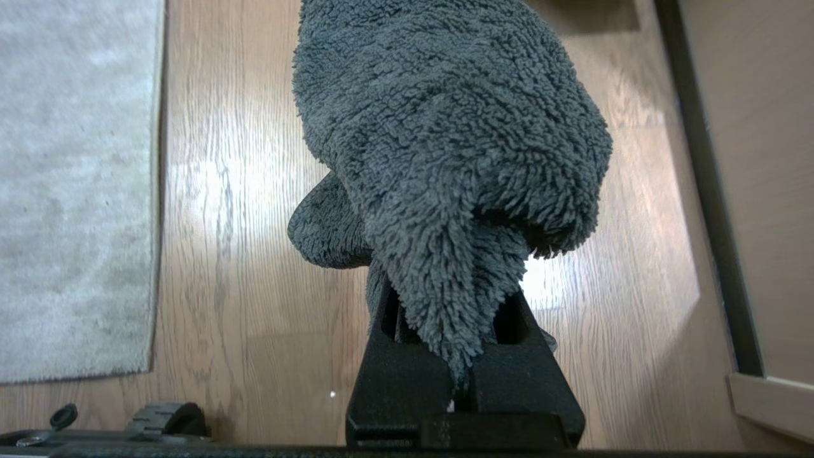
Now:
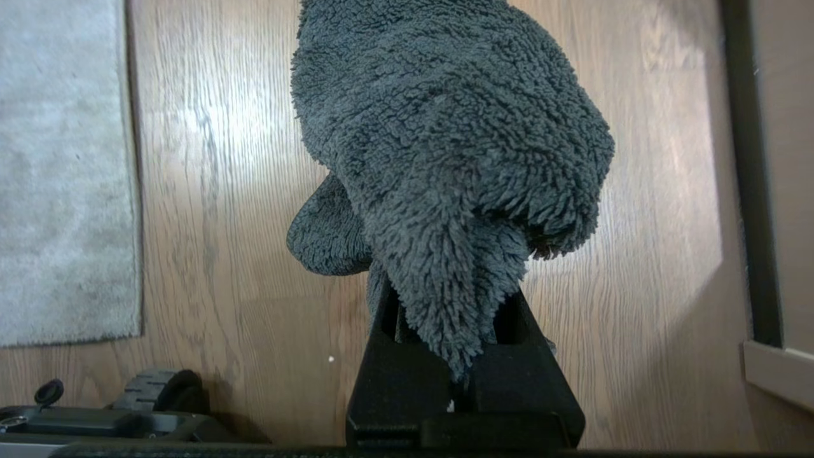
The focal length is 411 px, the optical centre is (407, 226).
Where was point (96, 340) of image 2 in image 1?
[106, 375]
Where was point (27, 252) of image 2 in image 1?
[49, 291]
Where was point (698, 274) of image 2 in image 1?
[679, 309]
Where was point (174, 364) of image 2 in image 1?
[179, 400]
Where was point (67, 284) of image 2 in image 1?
[84, 320]
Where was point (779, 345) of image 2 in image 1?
[761, 374]
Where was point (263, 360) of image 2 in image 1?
[266, 396]
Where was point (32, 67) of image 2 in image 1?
[76, 126]
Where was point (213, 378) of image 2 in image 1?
[217, 414]
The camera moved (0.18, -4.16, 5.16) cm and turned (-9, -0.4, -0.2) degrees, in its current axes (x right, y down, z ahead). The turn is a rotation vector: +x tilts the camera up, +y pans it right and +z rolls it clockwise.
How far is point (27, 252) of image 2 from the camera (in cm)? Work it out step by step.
Match in image 1: (49, 291)
Lens distortion: small
Without the rotation = (49, 291) rotated by (9, 0.4, 0.2) degrees = (58, 224)
Disparity in x = 58 - 27 = 31 px
Pixels from centre = 58 - 407 = -349 px
Depth = (focal length * move right - pixels from centre * move ahead) / disparity = (411 * 0.18 - (-349) * 5.16) / 31 = (73.98 - (-1800.84)) / 31 = 1874.82 / 31 = 60.5 cm
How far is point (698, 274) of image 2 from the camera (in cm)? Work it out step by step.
Match in image 1: (679, 309)
Lens distortion: small
Without the rotation = (679, 309) rotated by (9, 0.4, 0.2) degrees = (678, 245)
Disparity in y = 245 - 274 = -29 px
Pixels from centre = 245 - 226 = 19 px
Depth = (focal length * move down - pixels from centre * move ahead) / disparity = (411 * (-4.16) - 19 * 5.16) / (-29) = (-1709.76 - 98.04) / (-29) = -1807.8 / (-29) = 62.3 cm
